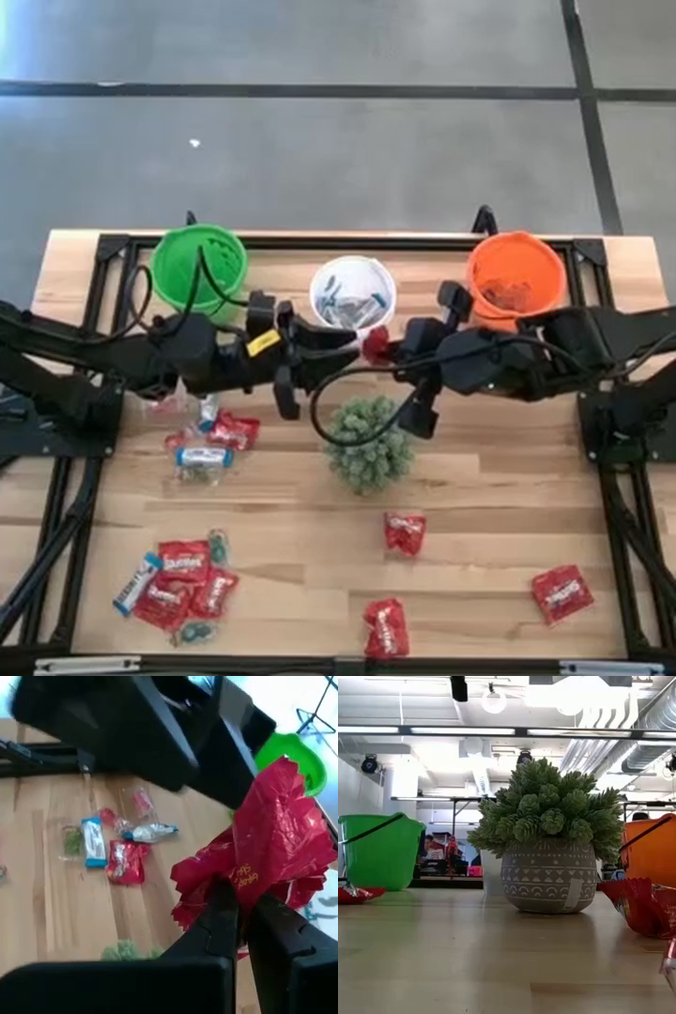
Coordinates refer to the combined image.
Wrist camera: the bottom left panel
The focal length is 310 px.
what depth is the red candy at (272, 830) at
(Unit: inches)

It's roughly 3.6 inches from the lens.

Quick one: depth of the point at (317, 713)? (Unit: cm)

The point at (317, 713) sits about 254.2 centimetres away.

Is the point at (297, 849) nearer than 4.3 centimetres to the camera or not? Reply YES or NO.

NO

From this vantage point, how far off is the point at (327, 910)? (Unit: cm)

42.0 centimetres, roughly.

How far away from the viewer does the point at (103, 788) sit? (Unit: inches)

Roughly 23.6 inches.

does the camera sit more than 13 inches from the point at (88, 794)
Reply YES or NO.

YES

